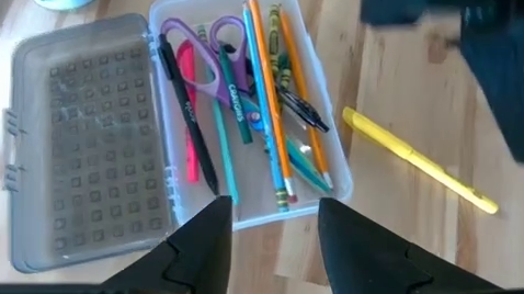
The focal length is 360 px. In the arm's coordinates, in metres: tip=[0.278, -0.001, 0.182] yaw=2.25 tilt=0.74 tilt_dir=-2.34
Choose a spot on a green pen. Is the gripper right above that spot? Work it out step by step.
Green pen: at (236, 100)
Going straight down, the gripper lands at: (287, 265)
Offset right in the picture ≈ -0.037 m
Offset up in the picture ≈ 0.130 m
Picture right, in the arm's axes = (cos(yaw), sin(yaw)) = (cos(2.25), sin(2.25)) = (-0.628, 0.778)
Picture up, in the arm's axes = (-sin(yaw), cos(yaw)) = (-0.778, -0.628)
Move = offset right * picture right + offset up * picture up = -0.037 * (-0.628, 0.778) + 0.130 * (-0.778, -0.628) = (-0.078, -0.110) m
New position = tip + move = (0.278, -0.001) + (-0.078, -0.110) = (0.200, -0.111) m
Distance to move = sqrt((-0.078)^2 + (-0.110)^2) = 0.135 m
Lined up (within 0.02 m)? 0.135 >= 0.02, so no
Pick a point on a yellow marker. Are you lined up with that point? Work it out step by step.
Yellow marker: at (357, 120)
Going straight down, the gripper lands at: (287, 265)
Offset right in the picture ≈ 0.062 m
Offset up in the picture ≈ 0.113 m
Picture right, in the arm's axes = (cos(yaw), sin(yaw)) = (cos(2.25), sin(2.25)) = (-0.628, 0.778)
Picture up, in the arm's axes = (-sin(yaw), cos(yaw)) = (-0.778, -0.628)
Move = offset right * picture right + offset up * picture up = 0.062 * (-0.628, 0.778) + 0.113 * (-0.778, -0.628) = (-0.127, -0.023) m
New position = tip + move = (0.278, -0.001) + (-0.127, -0.023) = (0.151, -0.024) m
Distance to move = sqrt((-0.127)^2 + (-0.023)^2) = 0.129 m
Lined up (within 0.02 m)? 0.129 >= 0.02, so no
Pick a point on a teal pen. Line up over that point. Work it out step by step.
Teal pen: at (218, 117)
Going straight down, the gripper lands at: (287, 265)
Offset right in the picture ≈ -0.056 m
Offset up in the picture ≈ 0.123 m
Picture right, in the arm's axes = (cos(yaw), sin(yaw)) = (cos(2.25), sin(2.25)) = (-0.628, 0.778)
Picture up, in the arm's axes = (-sin(yaw), cos(yaw)) = (-0.778, -0.628)
Move = offset right * picture right + offset up * picture up = -0.056 * (-0.628, 0.778) + 0.123 * (-0.778, -0.628) = (-0.061, -0.121) m
New position = tip + move = (0.278, -0.001) + (-0.061, -0.121) = (0.217, -0.122) m
Distance to move = sqrt((-0.061)^2 + (-0.121)^2) = 0.136 m
Lined up before moving (within 0.02 m)? 0.136 >= 0.02, so no
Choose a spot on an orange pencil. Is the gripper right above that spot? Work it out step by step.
Orange pencil: at (262, 48)
Going straight down, the gripper lands at: (287, 265)
Offset right in the picture ≈ -0.015 m
Offset up in the picture ≈ 0.173 m
Picture right, in the arm's axes = (cos(yaw), sin(yaw)) = (cos(2.25), sin(2.25)) = (-0.628, 0.778)
Picture up, in the arm's axes = (-sin(yaw), cos(yaw)) = (-0.778, -0.628)
Move = offset right * picture right + offset up * picture up = -0.015 * (-0.628, 0.778) + 0.173 * (-0.778, -0.628) = (-0.125, -0.120) m
New position = tip + move = (0.278, -0.001) + (-0.125, -0.120) = (0.153, -0.121) m
Distance to move = sqrt((-0.125)^2 + (-0.120)^2) = 0.173 m
Lined up (within 0.02 m)? 0.173 >= 0.02, so no
